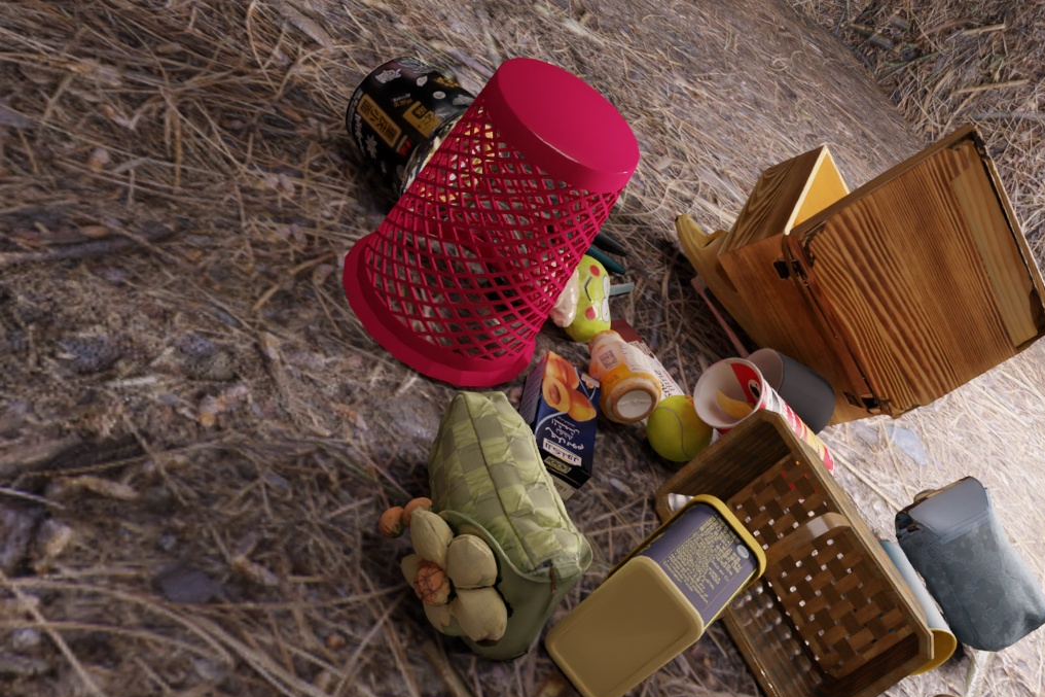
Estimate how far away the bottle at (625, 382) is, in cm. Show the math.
Opposite edges: (615, 332), (616, 423)
Physical size across the line of sight ≈ 8.8 cm
Size in pixels = √((616 − 615)² + (423 − 332)²) = 91 px
Focal length ≈ 940 px
Distance = focal length × physical size / size in pixels = 940 × 8.8 / 91 = 90.9 cm
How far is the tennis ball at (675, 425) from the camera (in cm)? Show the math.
Opposite edges: (659, 402), (695, 456)
Physical size across the line of sight ≈ 6.3 cm
Size in pixels = √((695 − 659)² + (456 − 402)²) = 65 px
Distance = focal length × physical size / size in pixels = 940 × 6.3 / 65 = 91.1 cm
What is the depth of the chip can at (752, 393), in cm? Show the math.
Opposite edges: (732, 358), (830, 472)
Physical size across the line of sight ≈ 15.1 cm
Size in pixels = √((830 − 732)² + (472 − 358)²) = 150 px
Distance = focal length × physical size / size in pixels = 940 × 15.1 / 150 = 94.6 cm
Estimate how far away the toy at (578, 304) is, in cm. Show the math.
Opposite edges: (607, 269), (567, 337)
Physical size across the line of sight ≈ 7.9 cm
Size in pixels = √((607 − 567)² + (337 − 269)²) = 79 px
Distance = focal length × physical size / size in pixels = 940 × 7.9 / 79 = 94.0 cm
